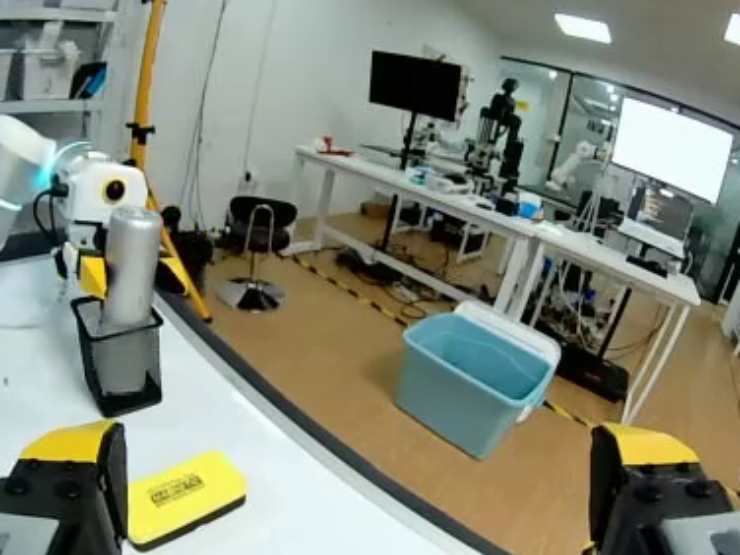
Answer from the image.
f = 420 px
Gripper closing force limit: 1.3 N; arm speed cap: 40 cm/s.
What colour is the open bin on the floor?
Light blue

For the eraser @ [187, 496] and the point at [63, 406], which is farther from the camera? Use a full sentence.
Comparing how far the eraser @ [187, 496] and the point at [63, 406] are from the camera, the farther is the point at [63, 406].

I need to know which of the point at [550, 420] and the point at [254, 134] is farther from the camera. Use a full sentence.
In terms of distance to the camera, between the point at [550, 420] and the point at [254, 134] the larger belongs to the point at [254, 134].

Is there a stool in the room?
Yes, there is a stool near the back wall.

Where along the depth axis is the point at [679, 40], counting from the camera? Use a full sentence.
The depth of the point at [679, 40] is 2.74 meters.

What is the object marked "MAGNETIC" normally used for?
It is normally used for wiping marks off a whiteboard.

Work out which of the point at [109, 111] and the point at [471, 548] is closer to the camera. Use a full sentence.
Between the point at [109, 111] and the point at [471, 548], the one closer to the camera is the point at [471, 548].

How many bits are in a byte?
Eight bits

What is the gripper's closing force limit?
The gripper's closing force limit is 1.3 N.

